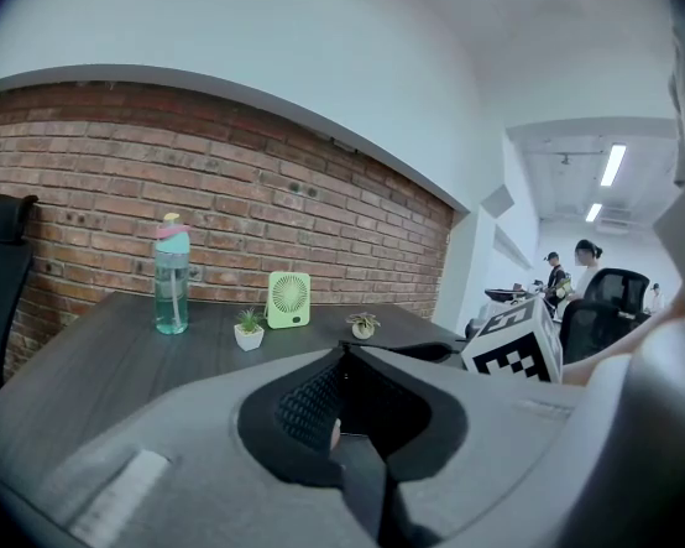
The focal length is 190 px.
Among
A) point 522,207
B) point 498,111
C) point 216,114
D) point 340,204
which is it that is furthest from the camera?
point 522,207

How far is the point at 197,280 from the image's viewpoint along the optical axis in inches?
21.29

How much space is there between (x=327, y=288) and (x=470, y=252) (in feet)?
3.245

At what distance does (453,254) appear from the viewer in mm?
1192

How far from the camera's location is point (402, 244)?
3.210 feet

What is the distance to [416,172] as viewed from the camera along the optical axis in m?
0.754

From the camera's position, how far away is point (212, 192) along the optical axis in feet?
1.646

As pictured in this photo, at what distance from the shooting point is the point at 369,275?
0.905m

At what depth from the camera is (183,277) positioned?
37.0cm

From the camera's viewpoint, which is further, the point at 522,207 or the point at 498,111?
the point at 522,207

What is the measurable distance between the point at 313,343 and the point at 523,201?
3.572 m

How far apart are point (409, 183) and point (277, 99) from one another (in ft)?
2.507

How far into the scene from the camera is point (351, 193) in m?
0.756

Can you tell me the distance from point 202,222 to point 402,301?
104.4 cm

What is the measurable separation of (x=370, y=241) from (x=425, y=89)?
2.955ft

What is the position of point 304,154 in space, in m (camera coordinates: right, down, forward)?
(-0.147, -0.449, 0.615)

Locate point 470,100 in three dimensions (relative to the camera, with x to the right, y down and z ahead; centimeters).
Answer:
(98.1, -131.9, 89.6)

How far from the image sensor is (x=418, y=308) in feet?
3.902

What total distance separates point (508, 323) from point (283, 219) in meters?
0.672

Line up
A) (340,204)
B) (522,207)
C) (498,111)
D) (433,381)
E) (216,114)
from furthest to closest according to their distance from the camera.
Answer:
1. (522,207)
2. (498,111)
3. (340,204)
4. (216,114)
5. (433,381)

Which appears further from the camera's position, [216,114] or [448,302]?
[448,302]

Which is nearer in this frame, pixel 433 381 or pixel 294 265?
pixel 433 381

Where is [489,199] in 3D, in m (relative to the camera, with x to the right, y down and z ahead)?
(0.995, -0.489, 0.997)
